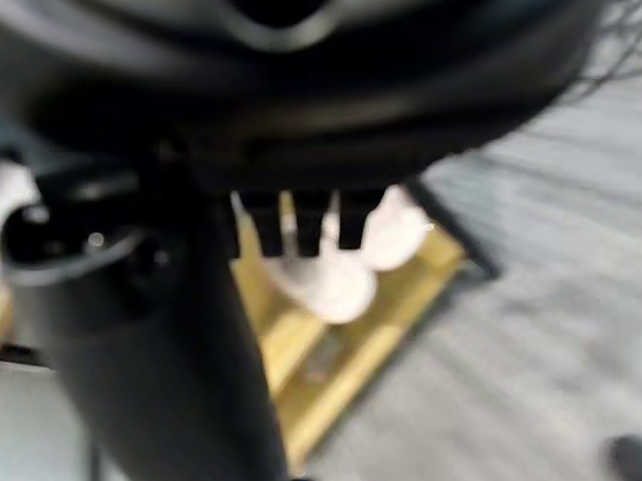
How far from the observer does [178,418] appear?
0.243ft

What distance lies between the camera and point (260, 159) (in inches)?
2.10

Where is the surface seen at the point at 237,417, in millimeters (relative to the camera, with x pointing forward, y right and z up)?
(84, -21, -45)

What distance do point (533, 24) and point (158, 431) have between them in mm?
98

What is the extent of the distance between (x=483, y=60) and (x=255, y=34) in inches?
1.11

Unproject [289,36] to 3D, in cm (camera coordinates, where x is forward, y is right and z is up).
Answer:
(4.2, -0.4, 2.4)

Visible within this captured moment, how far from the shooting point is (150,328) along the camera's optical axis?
0.06m

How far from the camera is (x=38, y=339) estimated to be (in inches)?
2.39

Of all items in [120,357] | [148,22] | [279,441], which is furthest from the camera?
[279,441]

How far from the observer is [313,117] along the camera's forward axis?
0.155ft

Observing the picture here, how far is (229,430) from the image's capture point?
83 millimetres

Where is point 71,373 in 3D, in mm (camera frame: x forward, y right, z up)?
(64, -50, -27)

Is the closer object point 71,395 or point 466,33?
point 466,33

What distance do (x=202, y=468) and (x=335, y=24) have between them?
0.10 m

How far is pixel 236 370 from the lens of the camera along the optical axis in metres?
0.08

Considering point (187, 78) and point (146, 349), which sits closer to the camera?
point (187, 78)

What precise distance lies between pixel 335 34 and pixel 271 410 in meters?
0.10

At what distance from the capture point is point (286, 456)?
11.3 centimetres

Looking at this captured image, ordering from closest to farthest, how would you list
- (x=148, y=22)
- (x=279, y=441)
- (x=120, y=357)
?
(x=148, y=22) < (x=120, y=357) < (x=279, y=441)

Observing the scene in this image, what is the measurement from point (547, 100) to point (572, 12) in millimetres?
12

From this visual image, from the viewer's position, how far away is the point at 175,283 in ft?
0.21

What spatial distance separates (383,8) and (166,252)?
0.168 ft

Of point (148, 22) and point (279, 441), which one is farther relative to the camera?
point (279, 441)
